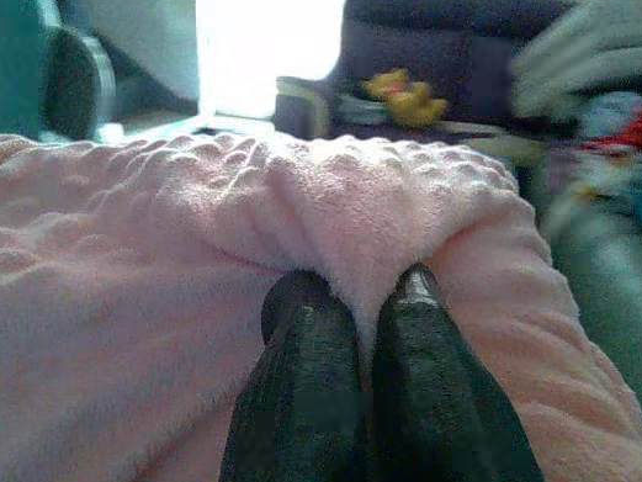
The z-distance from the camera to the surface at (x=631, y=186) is one thousand one hundred twenty-three millimetres.
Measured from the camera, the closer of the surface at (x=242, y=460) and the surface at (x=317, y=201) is the surface at (x=242, y=460).
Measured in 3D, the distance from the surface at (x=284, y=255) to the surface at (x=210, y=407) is thirty-one millimetres.
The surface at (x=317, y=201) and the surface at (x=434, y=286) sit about twenty-six millimetres from each other.
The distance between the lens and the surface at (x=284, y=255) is ninety-six millimetres.
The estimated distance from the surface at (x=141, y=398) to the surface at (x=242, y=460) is forty-two millimetres.
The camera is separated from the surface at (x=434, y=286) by seventy-nine millimetres.
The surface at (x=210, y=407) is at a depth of ninety millimetres.
